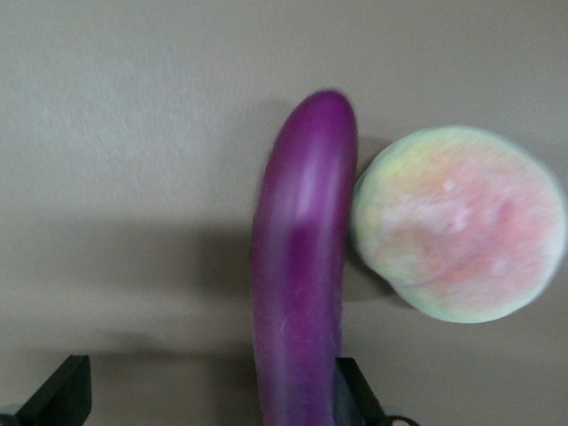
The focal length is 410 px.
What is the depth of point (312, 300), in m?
0.166
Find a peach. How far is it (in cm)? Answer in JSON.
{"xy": [458, 224], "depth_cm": 14.2}
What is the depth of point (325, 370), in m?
0.170
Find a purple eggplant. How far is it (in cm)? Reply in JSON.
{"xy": [298, 269], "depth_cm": 16.5}
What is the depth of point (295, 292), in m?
0.166
